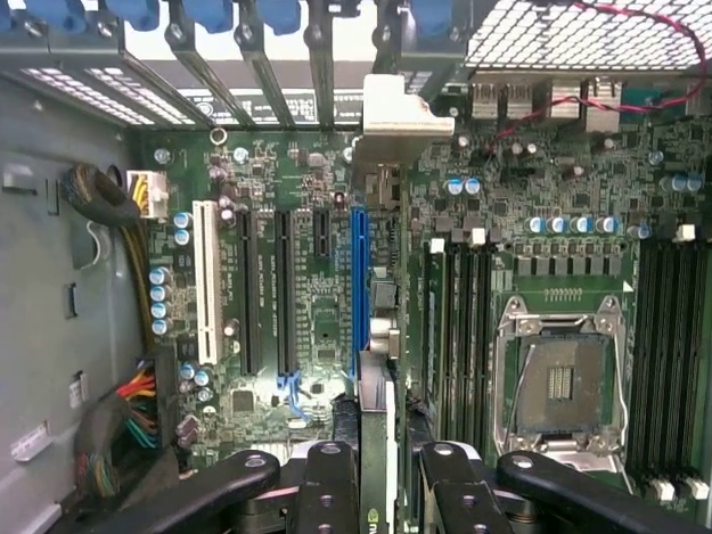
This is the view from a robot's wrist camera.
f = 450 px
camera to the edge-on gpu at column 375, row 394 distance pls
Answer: 13.3 cm.
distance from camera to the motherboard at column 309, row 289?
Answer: 24.8 cm.
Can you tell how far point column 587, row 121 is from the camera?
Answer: 21.7 cm.
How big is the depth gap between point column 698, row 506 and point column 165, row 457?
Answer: 5.1 cm.
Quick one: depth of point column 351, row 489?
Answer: 8.7 cm.
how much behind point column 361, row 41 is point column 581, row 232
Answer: 11.6 cm.
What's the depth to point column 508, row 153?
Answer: 23.8 cm.
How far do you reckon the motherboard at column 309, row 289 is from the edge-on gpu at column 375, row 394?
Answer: 12.1 cm.
